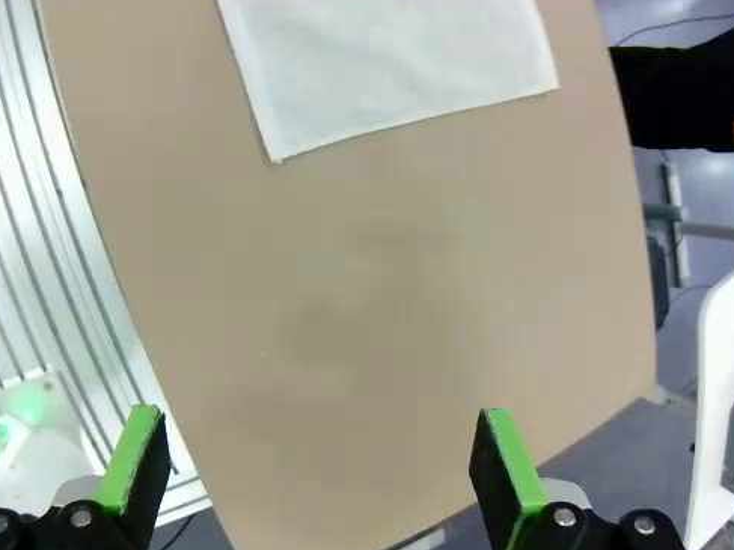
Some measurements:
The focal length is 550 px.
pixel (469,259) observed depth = 54.7cm
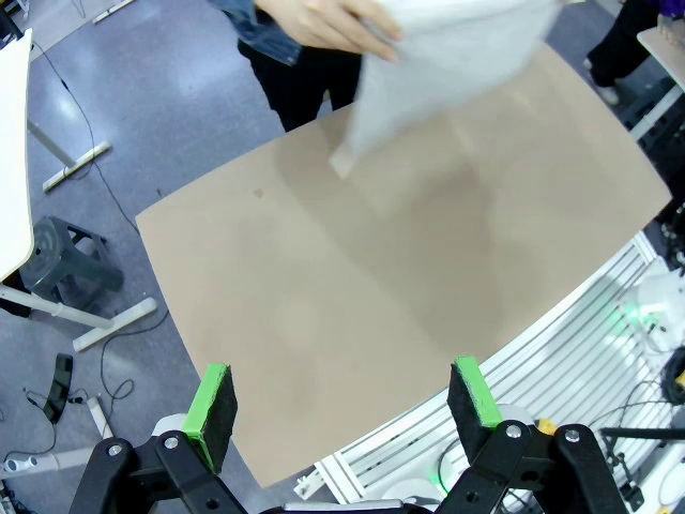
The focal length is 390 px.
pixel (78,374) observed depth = 147.4cm
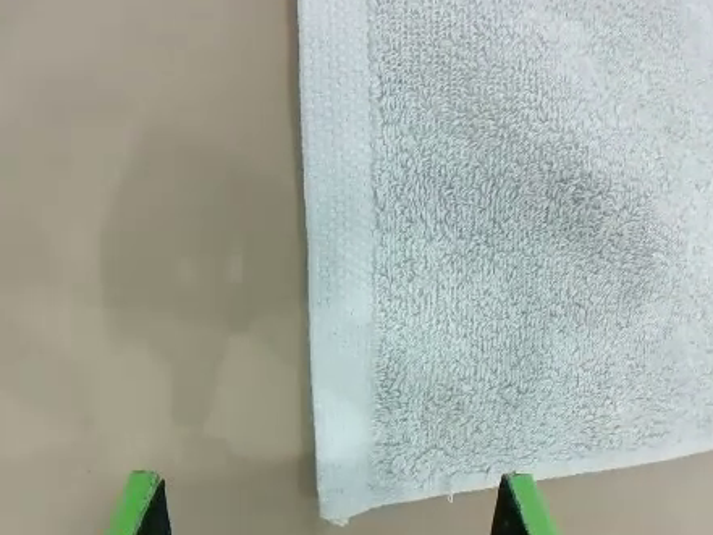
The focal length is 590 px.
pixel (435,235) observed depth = 15.4cm
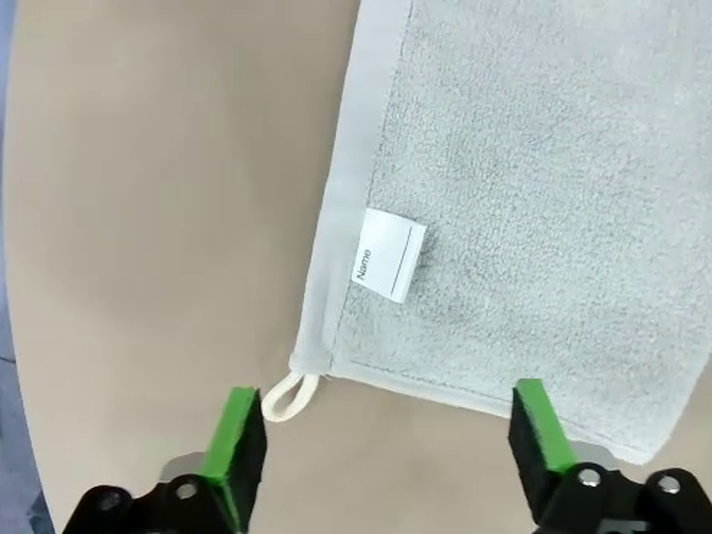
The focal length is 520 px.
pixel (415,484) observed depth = 24.2cm
